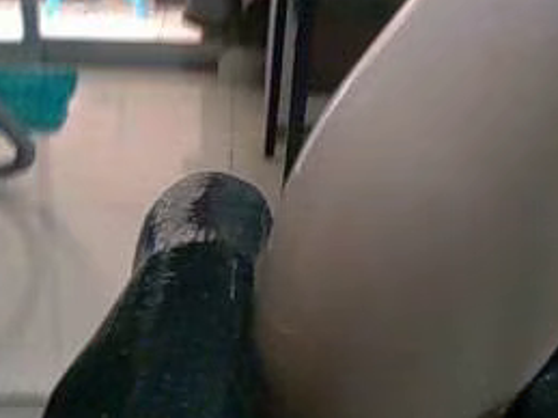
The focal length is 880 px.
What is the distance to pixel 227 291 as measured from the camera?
2.55 inches

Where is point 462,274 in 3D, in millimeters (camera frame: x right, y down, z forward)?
(12, 4, 58)

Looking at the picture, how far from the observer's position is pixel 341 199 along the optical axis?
0.060m

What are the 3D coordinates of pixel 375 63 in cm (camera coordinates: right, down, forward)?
(0.7, -1.0, 6.0)

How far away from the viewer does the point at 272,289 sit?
2.57 inches

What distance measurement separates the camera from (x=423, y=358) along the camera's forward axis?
6.1 cm

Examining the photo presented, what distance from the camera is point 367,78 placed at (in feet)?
0.196

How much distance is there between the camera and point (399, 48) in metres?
0.058

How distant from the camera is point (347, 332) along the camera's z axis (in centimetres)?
6.1

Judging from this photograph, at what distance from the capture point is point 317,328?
6.2 centimetres

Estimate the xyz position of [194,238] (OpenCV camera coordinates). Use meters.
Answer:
(-0.007, 0.002, 0.069)

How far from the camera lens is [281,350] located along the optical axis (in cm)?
6.4
